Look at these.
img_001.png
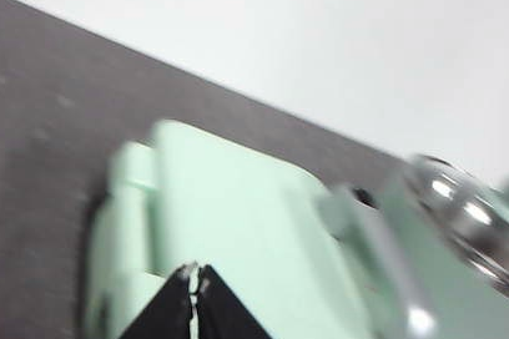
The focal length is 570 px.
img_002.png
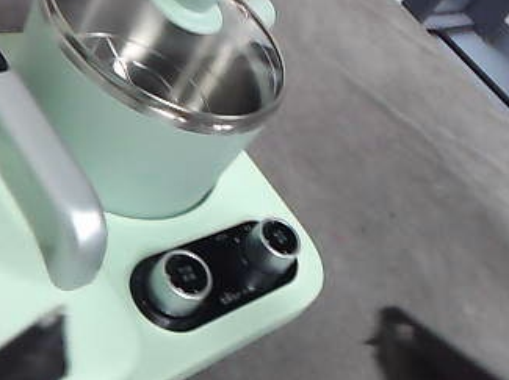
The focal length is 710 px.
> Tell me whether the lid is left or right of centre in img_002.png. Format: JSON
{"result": "left"}
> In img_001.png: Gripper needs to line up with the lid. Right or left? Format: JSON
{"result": "right"}
